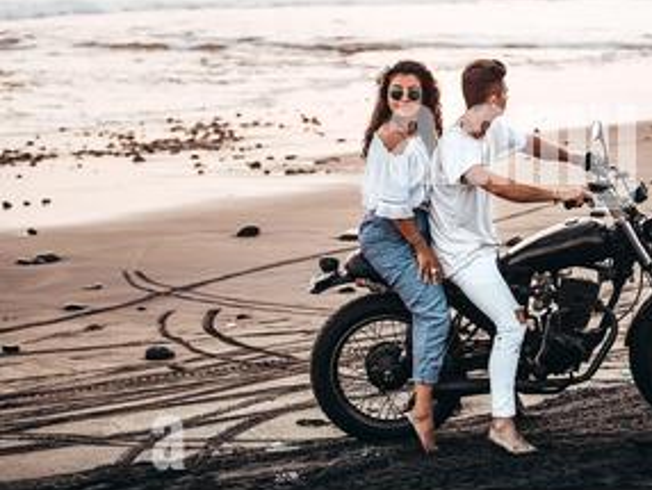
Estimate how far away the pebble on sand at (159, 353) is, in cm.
896.5
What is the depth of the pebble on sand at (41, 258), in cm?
1176.6
